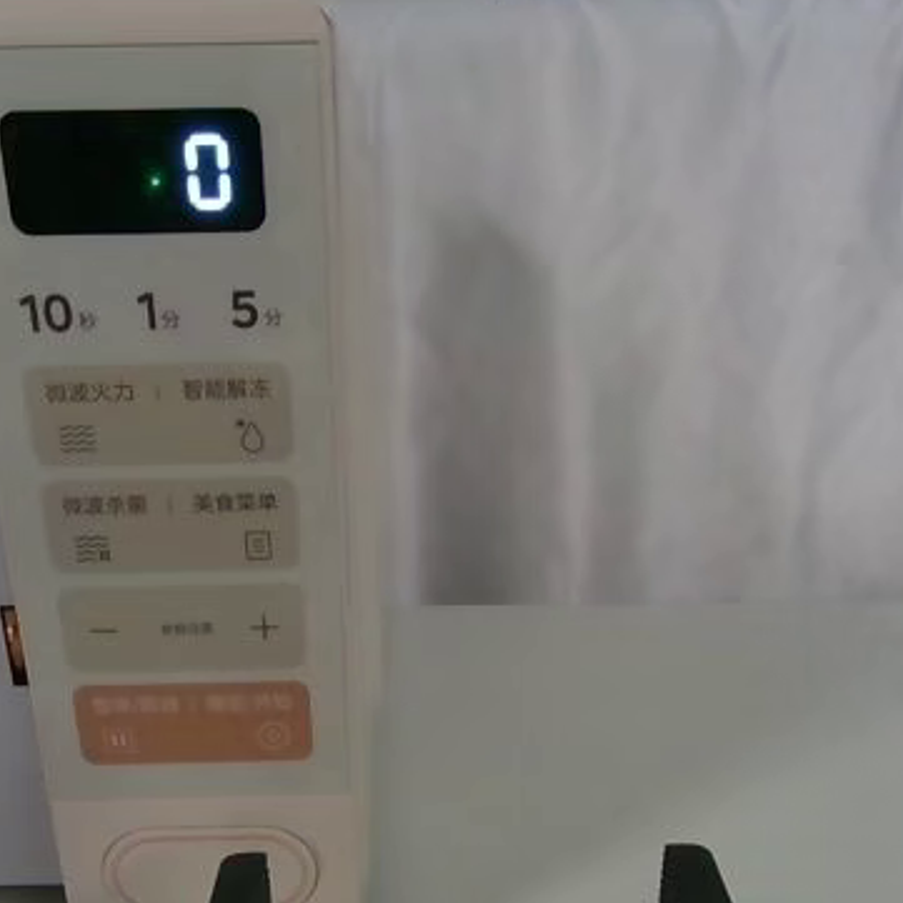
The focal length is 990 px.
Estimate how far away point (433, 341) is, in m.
0.558
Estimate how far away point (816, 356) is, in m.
0.555
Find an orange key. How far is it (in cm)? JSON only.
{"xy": [191, 729], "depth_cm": 24.9}
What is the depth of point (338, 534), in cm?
23.2
